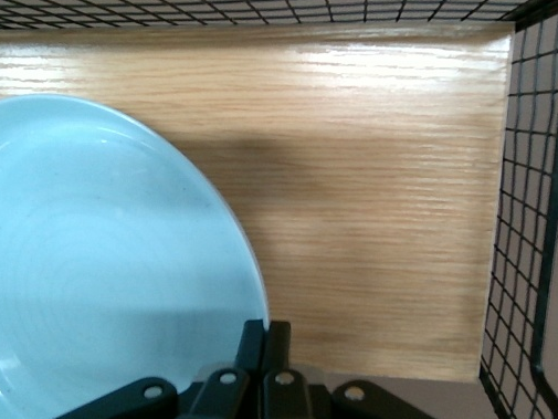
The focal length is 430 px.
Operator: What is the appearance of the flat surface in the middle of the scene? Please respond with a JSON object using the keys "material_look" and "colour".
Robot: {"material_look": "wood grain", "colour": "light brown"}
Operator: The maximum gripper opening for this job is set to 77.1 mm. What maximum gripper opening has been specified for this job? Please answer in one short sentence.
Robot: The maximum gripper opening is 77.1 mm.
Operator: If I'm looking through this camera, how far away is the plate at (74, 280) in centimetres?
Robot: Approximately 19.8cm
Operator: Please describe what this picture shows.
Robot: A light blue plate rests on a light wood-grain surface bordered by black wire mesh, with a black gripper visible at the bottom edge.
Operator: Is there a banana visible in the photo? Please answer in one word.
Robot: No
Operator: How far back from the lens is the point at (56, 81) in centimetres?
Robot: Approximately 19.3cm
Operator: Say how far the plate at (74, 280) is from the point at (339, 157). Measure in centimetres.
Robot: Approximately 13.1cm
